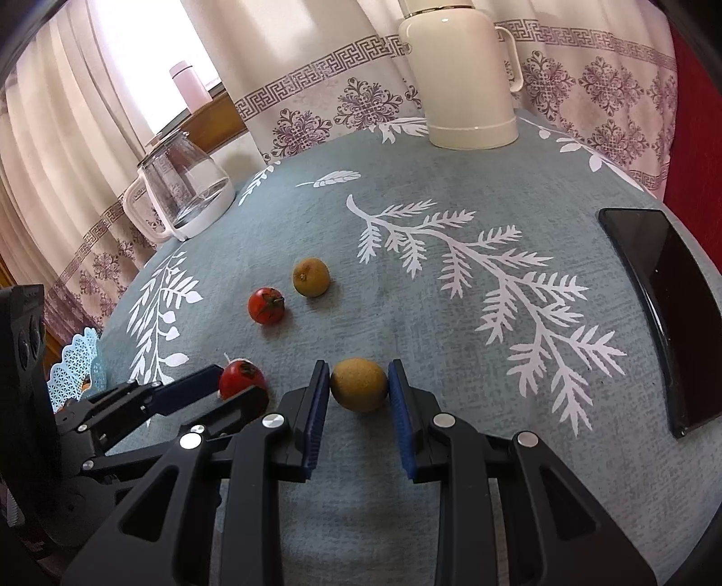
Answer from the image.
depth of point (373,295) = 0.176 m
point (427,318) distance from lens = 0.149 m
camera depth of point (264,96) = 0.427 m
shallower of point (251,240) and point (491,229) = point (491,229)
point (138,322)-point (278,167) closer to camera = point (138,322)
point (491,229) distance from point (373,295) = 0.096 m
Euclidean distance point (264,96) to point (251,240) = 0.368 m
